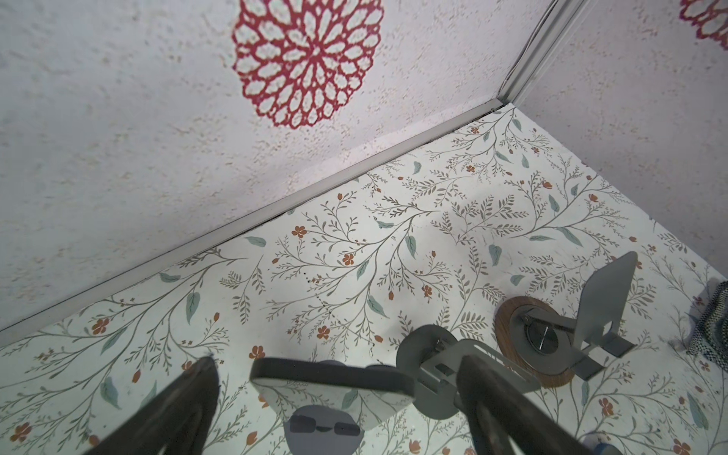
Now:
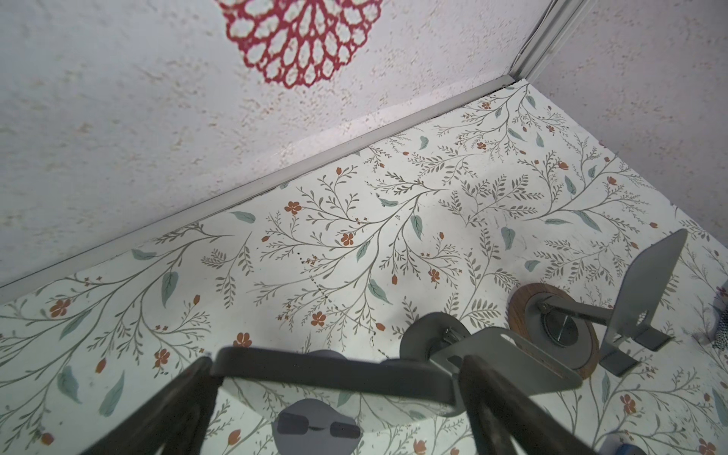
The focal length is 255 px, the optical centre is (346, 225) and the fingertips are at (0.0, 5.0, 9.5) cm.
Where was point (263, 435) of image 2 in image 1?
[276, 436]
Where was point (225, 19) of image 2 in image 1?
[241, 82]
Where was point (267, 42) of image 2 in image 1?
[276, 96]
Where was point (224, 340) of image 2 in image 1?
[241, 352]
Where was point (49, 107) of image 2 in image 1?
[101, 162]
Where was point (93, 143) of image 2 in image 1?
[132, 186]
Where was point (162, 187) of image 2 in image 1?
[185, 217]
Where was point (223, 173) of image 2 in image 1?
[237, 202]
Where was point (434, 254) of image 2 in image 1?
[427, 272]
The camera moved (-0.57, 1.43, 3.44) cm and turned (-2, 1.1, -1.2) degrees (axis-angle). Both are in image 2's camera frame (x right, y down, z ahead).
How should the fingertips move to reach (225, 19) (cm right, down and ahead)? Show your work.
In image 1: (241, 82)
Lens distortion: small
Corrected for the turn = (241, 82) rotated by (2, -1.1, 1.2) degrees = (236, 67)
Disparity in y = 67 - 19 = 48 px
Pixels from centre = 67 - 225 = -158 px
Depth = (focal length × move down - pixels from centre × move ahead) / disparity = (255 × 1.43 - (-158) × 3.44) / 48 = (364.65 - (-543.52)) / 48 = 908.17 / 48 = 18.9 cm
Right of the camera ≈ -8.9 cm
Down from the camera ≈ -14.3 cm
From the fingertips = (right, down, depth) - fingertips = (-8.9, -14.3, 18.9) - (0.0, 5.0, 9.5) = (-8.9, -19.3, 9.4) cm
Between the fingers? no
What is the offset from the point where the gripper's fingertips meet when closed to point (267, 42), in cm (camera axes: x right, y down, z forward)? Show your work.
In image 1: (276, 96)
Lens distortion: small
Corrected for the turn = (276, 96) rotated by (2, -1.1, 1.2) degrees = (272, 82)
Disparity in y = 82 - 42 = 40 px
Pixels from centre = 82 - 225 = -143 px
Depth = (focal length × move down - pixels from centre × move ahead) / disparity = (255 × 1.43 - (-143) × 3.44) / 40 = (364.65 - (-491.92)) / 40 = 856.57 / 40 = 21.4 cm
Right of the camera ≈ -6.6 cm
Down from the camera ≈ -14.4 cm
From the fingertips = (right, down, depth) - fingertips = (-6.6, -14.4, 21.4) - (0.0, 5.0, 9.5) = (-6.6, -19.4, 11.9) cm
Between the fingers? no
